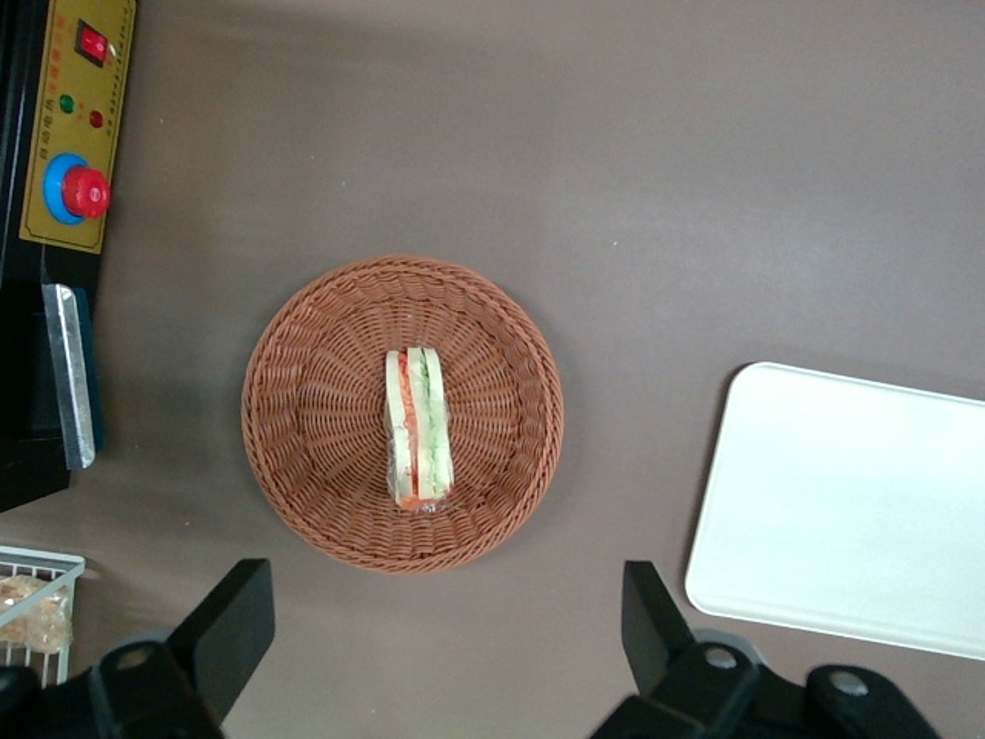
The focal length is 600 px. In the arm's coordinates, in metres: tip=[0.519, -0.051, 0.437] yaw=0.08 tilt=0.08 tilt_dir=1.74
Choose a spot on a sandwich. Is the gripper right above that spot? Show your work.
Sandwich: at (419, 428)
Spot straight below the gripper: (485, 394)
Offset right in the picture ≈ -0.055 m
Offset up in the picture ≈ -0.020 m
Picture right, in the arm's axes = (cos(yaw), sin(yaw)) = (cos(0.08), sin(0.08)) = (0.997, 0.080)
Picture up, in the arm's axes = (-sin(yaw), cos(yaw)) = (-0.080, 0.997)
Move = offset right × picture right + offset up × picture up = -0.055 × (0.997, 0.080) + (-0.020) × (-0.080, 0.997) = (-0.053, -0.024) m
Target = tip + move = (0.519, -0.051) + (-0.053, -0.024) = (0.466, -0.075) m
Length of the move = √((-0.053)² + (-0.024)²) = 0.058 m
Lined up (within 0.02 m)? 0.058 ≥ 0.02, so no
